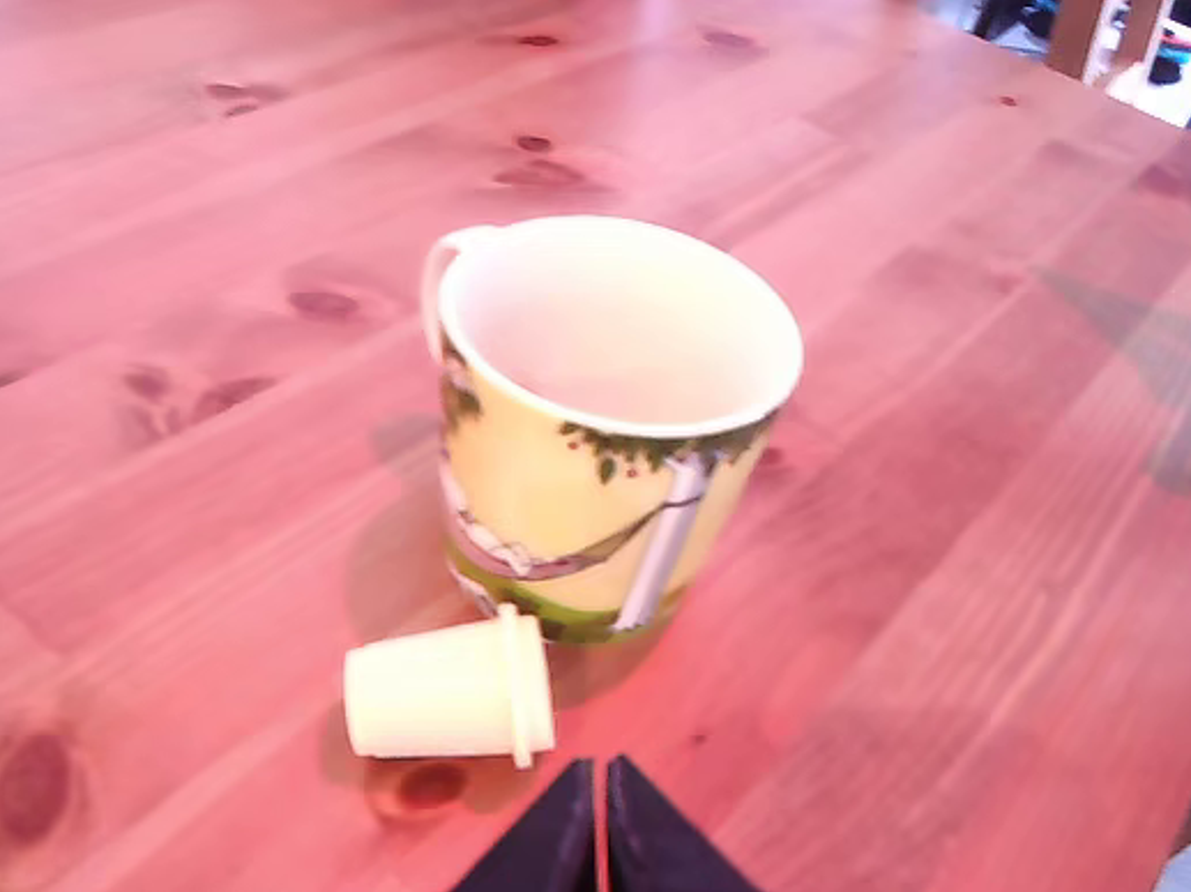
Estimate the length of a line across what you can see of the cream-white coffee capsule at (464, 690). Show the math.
True span ≈ 4.5 cm
Edges: (346, 702), (548, 683)
Span in pixels = sqrt((548 - 346)^2 + (702 - 683)^2) = 203 px
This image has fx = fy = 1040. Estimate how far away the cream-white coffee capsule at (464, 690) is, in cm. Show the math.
Depth = focal length * true span / span in pixels = 1040 * 4.5 / 203 = 23.1 cm
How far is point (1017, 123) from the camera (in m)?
0.542
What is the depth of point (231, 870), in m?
0.219
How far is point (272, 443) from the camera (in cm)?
30.3
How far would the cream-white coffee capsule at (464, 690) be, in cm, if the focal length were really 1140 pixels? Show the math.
Depth = focal length * true span / span in pixels = 1140 * 4.5 / 203 = 25.3 cm
